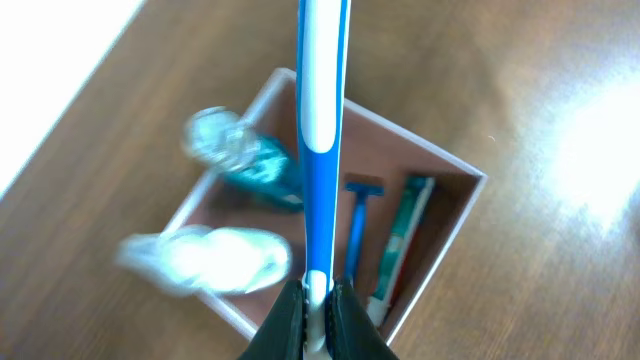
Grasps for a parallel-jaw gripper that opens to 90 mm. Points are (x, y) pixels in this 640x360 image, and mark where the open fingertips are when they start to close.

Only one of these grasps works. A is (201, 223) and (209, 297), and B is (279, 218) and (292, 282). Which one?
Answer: A

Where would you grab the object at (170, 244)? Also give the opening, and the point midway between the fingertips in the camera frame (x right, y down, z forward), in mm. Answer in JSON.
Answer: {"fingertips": [[188, 204], [216, 321]], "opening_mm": 78, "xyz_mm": [-77, 51, 208]}

